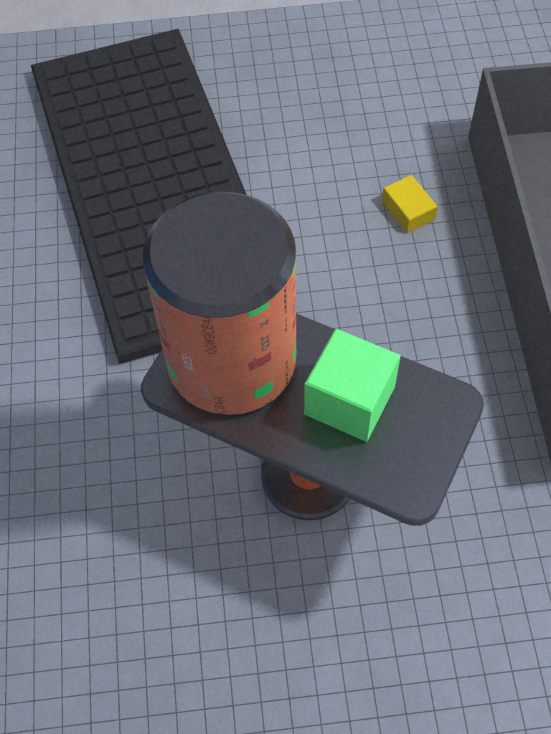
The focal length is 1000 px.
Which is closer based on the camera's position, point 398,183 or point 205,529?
point 205,529

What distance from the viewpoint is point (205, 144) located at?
30.99 inches

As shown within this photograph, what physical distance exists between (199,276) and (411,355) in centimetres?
27.6

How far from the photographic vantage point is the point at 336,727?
586 millimetres

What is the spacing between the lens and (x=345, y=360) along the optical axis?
528mm

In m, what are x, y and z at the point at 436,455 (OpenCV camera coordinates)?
(0.087, 0.048, 0.541)

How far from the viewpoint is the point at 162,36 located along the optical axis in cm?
84.7

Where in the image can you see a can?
[224, 299]

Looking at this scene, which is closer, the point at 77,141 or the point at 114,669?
the point at 114,669

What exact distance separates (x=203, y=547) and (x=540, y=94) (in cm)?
42.9

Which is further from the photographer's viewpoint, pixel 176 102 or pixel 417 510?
pixel 176 102

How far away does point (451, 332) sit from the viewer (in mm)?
718

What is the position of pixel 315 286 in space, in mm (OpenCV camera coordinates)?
(30, -60, 739)

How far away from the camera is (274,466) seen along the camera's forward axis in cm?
66.0

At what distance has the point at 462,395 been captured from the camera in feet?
1.835

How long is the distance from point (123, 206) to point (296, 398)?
0.274 metres

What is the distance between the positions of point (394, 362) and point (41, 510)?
0.271 m

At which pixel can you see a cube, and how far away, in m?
[351,384], 0.521 m

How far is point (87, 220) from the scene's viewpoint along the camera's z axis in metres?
0.756
